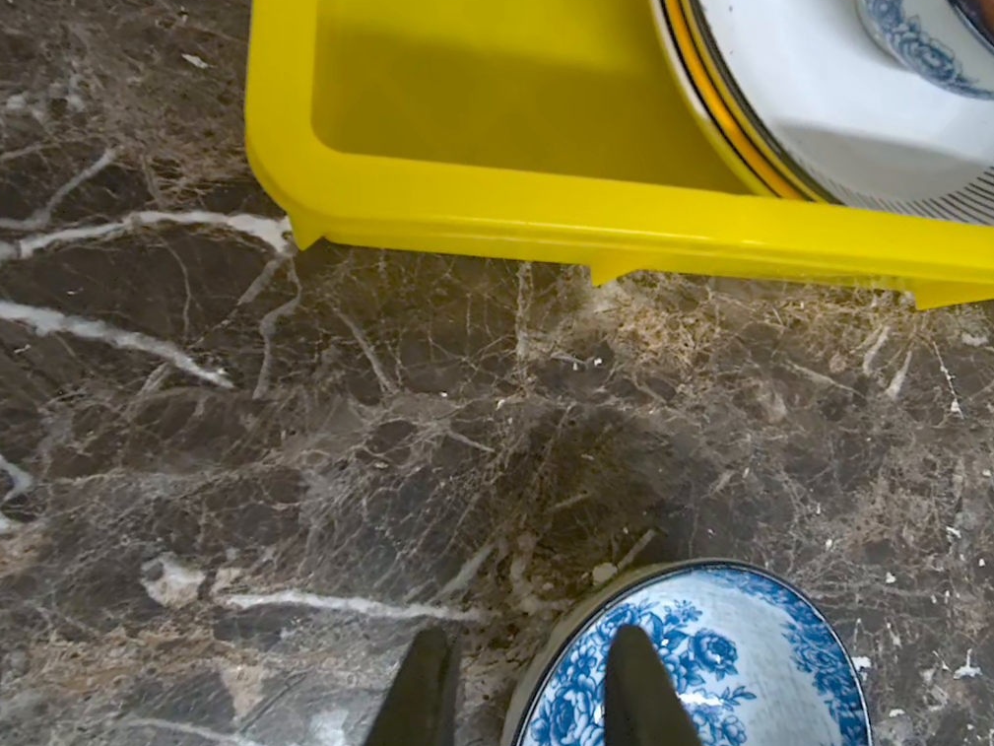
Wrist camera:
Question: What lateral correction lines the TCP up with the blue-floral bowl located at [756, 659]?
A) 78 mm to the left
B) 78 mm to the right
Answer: B

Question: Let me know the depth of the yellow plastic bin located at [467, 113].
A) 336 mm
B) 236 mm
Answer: B

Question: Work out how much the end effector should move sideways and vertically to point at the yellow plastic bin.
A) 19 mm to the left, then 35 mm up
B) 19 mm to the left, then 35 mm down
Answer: A

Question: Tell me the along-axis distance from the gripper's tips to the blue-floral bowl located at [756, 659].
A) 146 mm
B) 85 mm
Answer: B

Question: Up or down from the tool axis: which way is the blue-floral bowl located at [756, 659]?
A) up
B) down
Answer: B

